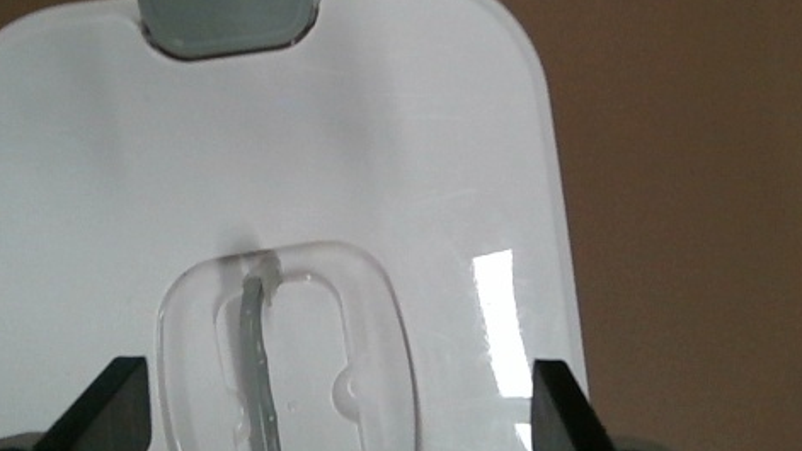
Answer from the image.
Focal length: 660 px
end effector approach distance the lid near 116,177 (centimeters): 8
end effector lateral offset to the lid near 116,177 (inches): left: 3
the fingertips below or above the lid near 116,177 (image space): below
